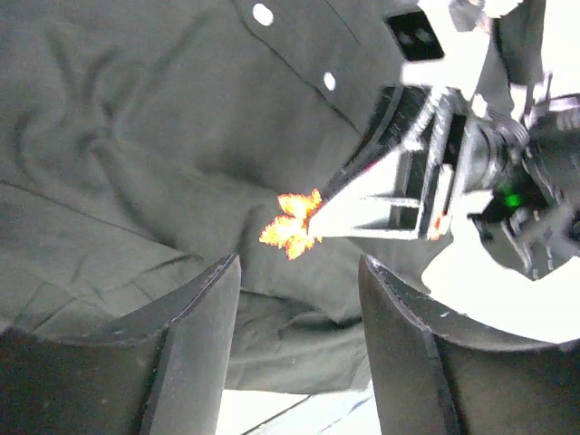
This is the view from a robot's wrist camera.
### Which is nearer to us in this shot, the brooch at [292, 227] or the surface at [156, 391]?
That would be the surface at [156, 391].

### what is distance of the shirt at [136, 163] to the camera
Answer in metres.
Approximately 0.223 meters.

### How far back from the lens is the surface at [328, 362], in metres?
0.426 meters or so.

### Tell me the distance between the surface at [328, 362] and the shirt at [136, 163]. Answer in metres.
My estimate is 0.324 meters.

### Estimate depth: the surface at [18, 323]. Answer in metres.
0.203 meters.

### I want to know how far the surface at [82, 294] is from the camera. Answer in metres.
About 0.207 meters from the camera.

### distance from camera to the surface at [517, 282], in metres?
The depth is 0.750 meters.

